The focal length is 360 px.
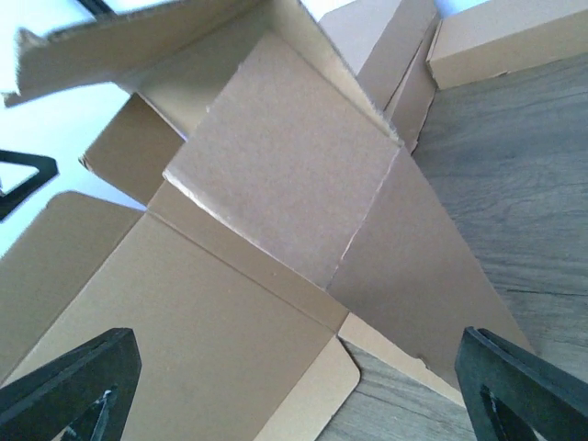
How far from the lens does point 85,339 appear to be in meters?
0.265

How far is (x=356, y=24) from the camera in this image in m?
0.517

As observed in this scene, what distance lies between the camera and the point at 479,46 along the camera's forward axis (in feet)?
1.458

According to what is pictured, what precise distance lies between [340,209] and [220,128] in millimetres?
45

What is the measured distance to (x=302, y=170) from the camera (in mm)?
110

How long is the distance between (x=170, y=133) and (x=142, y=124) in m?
0.019

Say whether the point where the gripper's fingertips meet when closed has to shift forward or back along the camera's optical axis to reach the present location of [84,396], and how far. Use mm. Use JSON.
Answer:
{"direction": "back", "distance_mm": 24}

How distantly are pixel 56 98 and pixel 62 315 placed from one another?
0.649 metres

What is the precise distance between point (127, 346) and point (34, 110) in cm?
80.2

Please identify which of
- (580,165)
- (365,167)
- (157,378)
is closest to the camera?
(365,167)

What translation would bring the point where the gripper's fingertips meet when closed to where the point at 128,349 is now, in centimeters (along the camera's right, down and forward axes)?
(-4.2, -0.2, -0.7)

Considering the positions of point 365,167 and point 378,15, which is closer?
point 365,167

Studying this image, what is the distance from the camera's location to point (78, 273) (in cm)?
24.7

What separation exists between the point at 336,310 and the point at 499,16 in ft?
1.367

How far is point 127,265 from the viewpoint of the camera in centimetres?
26.3

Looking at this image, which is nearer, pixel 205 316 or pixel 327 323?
pixel 205 316

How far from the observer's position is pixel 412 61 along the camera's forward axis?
0.492 m

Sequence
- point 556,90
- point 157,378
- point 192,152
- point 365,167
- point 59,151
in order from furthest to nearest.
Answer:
point 59,151 → point 556,90 → point 157,378 → point 365,167 → point 192,152

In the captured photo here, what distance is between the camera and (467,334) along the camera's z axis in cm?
8.9

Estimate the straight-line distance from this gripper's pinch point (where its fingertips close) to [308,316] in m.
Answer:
0.291

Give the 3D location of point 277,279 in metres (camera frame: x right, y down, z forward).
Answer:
(-0.014, 0.056, 0.337)

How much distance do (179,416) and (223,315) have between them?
0.110 m

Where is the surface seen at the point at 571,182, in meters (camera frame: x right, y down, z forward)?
(0.266, -0.036, 0.337)

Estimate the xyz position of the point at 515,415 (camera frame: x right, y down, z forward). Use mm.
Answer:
(49, 43, 78)

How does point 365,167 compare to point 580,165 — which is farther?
point 580,165

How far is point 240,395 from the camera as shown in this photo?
365mm

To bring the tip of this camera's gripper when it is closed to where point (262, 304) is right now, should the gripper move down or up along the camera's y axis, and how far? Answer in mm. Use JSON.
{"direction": "down", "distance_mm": 45}
